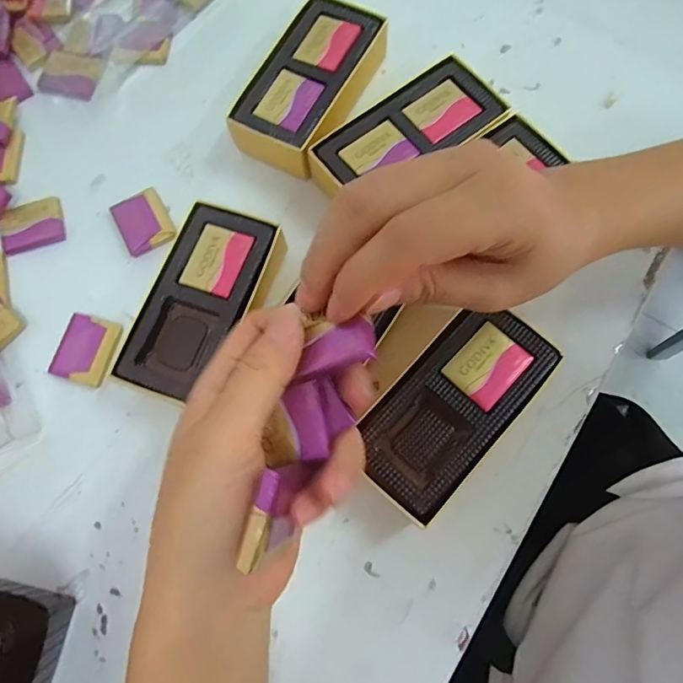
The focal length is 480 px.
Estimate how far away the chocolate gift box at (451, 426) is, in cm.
25.9
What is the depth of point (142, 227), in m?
0.31
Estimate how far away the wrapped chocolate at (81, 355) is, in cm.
28.9
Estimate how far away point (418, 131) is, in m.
0.29
